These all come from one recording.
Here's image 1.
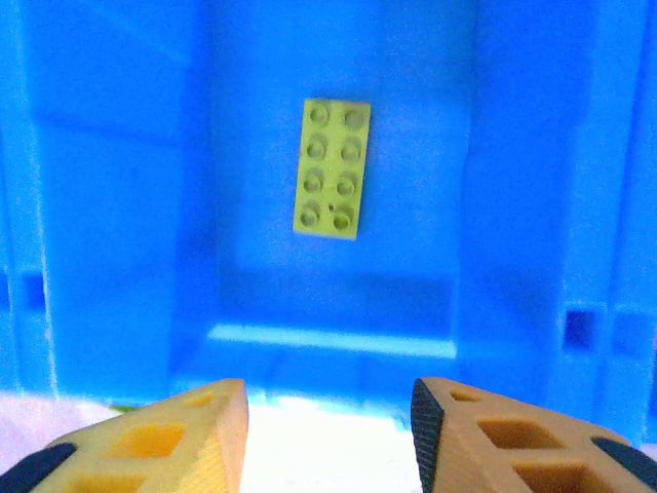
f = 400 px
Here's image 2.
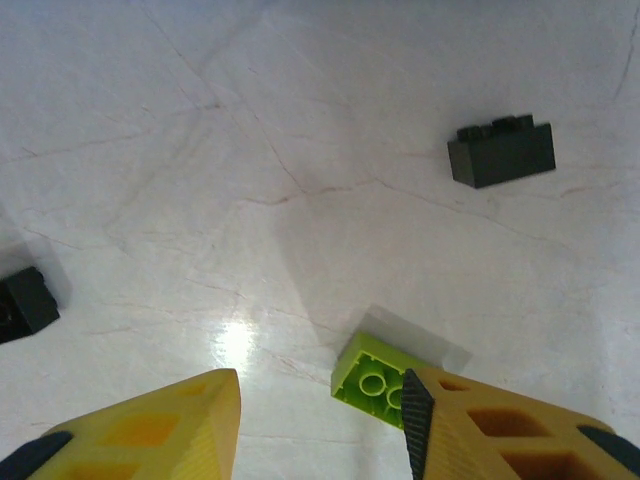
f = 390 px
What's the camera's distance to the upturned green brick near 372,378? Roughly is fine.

I'd say 0.20 meters.

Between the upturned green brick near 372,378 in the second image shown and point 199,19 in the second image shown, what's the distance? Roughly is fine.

Roughly 0.19 meters in a straight line.

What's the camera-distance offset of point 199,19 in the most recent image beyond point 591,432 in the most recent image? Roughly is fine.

Something like 0.11 meters.

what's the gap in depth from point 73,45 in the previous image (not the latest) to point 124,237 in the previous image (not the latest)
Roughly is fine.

It's 0.03 meters deeper.

